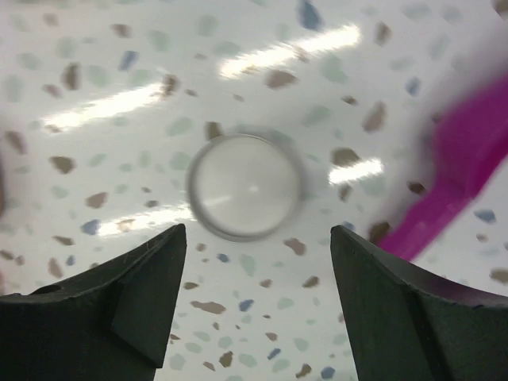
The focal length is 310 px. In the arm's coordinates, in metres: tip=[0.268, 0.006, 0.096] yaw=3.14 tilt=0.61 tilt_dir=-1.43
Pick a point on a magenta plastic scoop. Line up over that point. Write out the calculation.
Magenta plastic scoop: pixel (470, 140)
Spot straight below the gripper: (270, 185)
Offset right in the picture ≈ 0.123 m
Offset up in the picture ≈ 0.038 m
Picture right, in the arm's axes = (cos(yaw), sin(yaw)) = (cos(3.14), sin(3.14)) = (-1.000, 0.002)
Picture up, in the arm's axes = (-sin(yaw), cos(yaw)) = (-0.002, -1.000)
Move = offset right × picture right + offset up × picture up = 0.123 × (-1.000, 0.002) + 0.038 × (-0.002, -1.000) = (-0.123, -0.038) m
Target = tip + move = (0.268, 0.006) + (-0.123, -0.038) = (0.145, -0.032) m
Length of the move = √((-0.123)² + (-0.038)²) = 0.129 m
Lined up already (within 0.02 m)? 0.129 ≥ 0.02, so no
